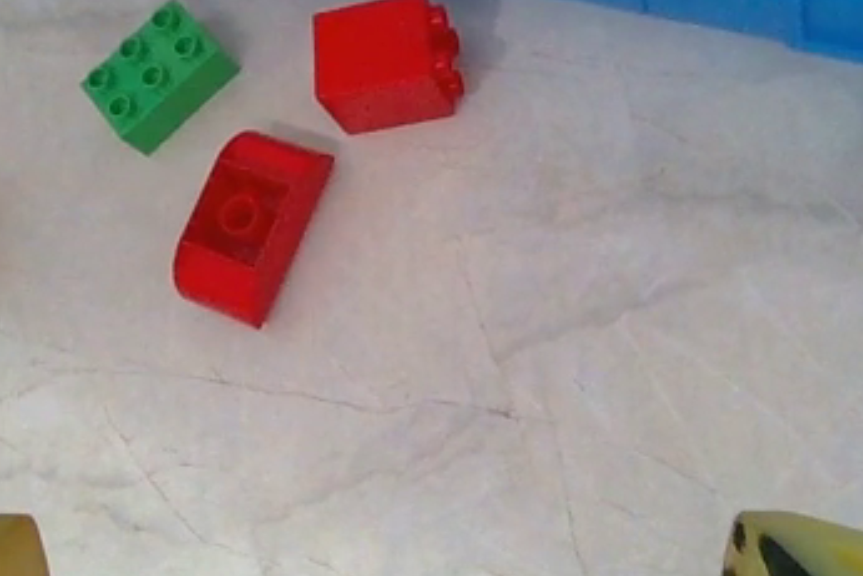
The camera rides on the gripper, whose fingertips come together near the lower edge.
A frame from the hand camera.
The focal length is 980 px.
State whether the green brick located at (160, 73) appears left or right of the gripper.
Left.
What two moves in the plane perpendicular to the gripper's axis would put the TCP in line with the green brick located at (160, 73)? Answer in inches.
Left: 3.0 in, down: 1.7 in.
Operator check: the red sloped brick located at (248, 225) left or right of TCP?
Left.
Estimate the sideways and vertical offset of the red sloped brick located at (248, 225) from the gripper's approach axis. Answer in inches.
Left: 1.6 in, down: 3.0 in.
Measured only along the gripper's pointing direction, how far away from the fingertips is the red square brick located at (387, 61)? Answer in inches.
About 9.0 in.
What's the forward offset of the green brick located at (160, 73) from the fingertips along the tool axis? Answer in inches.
About 10.3 in.
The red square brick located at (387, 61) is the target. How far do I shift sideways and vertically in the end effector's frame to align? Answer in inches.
Right: 0.1 in, down: 1.0 in.
